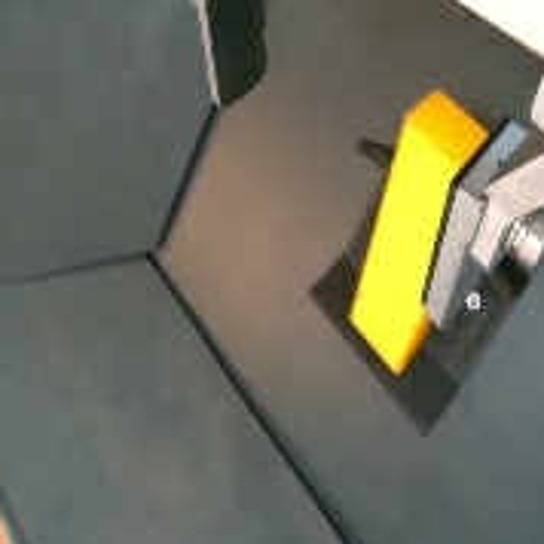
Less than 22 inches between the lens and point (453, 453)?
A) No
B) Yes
B
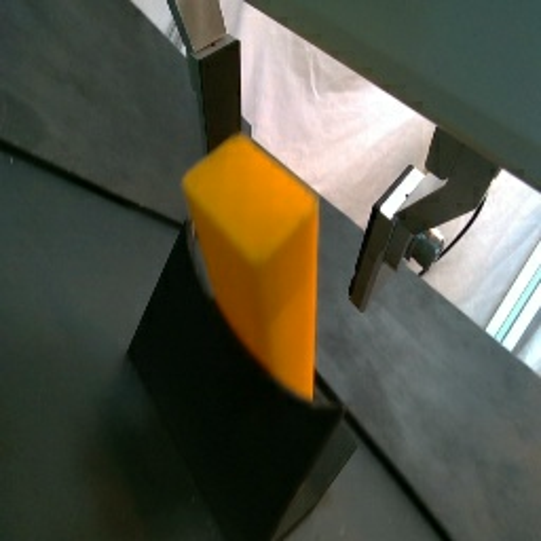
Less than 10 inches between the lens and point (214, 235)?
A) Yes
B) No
A
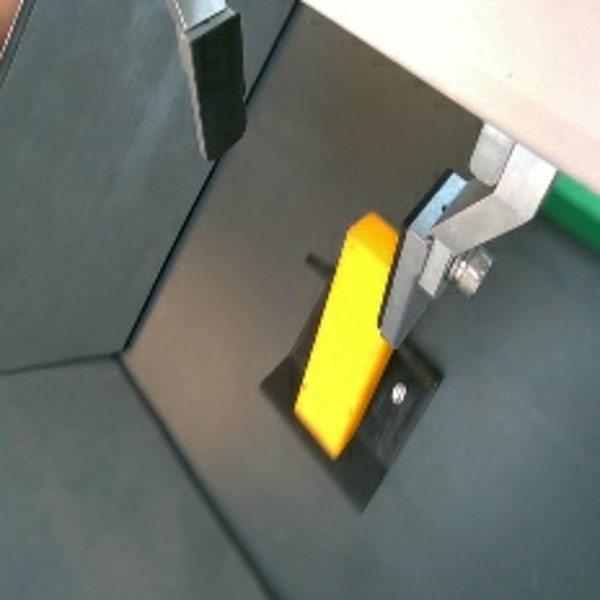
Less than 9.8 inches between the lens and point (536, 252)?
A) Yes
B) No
B
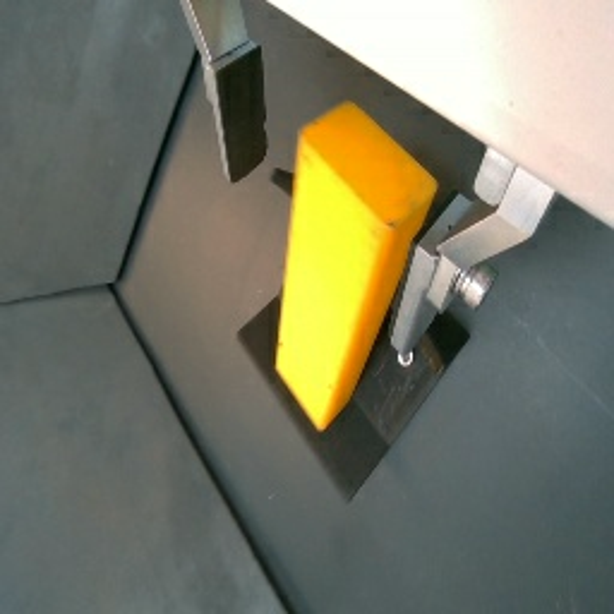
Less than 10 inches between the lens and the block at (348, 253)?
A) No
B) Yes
B
